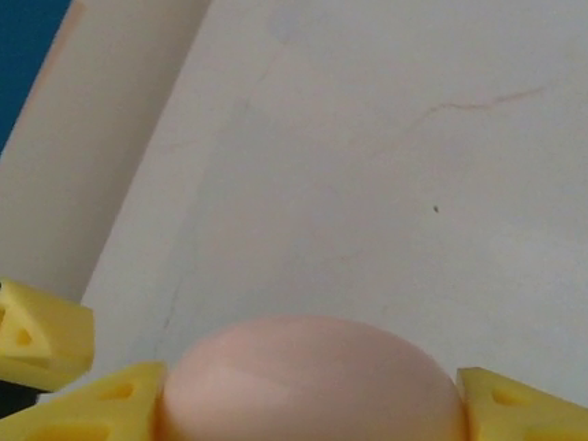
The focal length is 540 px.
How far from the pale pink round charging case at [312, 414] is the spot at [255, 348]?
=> Around 1.1 cm
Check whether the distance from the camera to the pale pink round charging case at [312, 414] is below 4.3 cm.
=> Nope
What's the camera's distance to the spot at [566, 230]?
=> Around 25.2 cm
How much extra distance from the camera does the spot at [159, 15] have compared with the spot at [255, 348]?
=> Around 63.1 cm
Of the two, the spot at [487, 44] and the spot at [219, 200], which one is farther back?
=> The spot at [219, 200]
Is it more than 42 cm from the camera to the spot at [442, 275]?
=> Nope
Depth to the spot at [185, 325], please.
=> Around 46.0 cm
